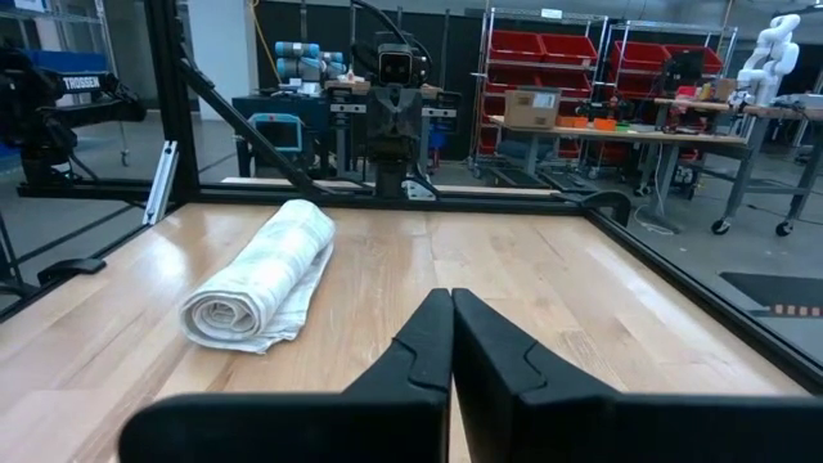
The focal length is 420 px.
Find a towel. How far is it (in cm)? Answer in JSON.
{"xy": [244, 310], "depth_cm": 36.1}
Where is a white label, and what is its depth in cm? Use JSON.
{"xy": [544, 98], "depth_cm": 280.8}
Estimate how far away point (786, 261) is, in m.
2.743
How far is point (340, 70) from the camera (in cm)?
293.5
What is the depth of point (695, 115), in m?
3.364
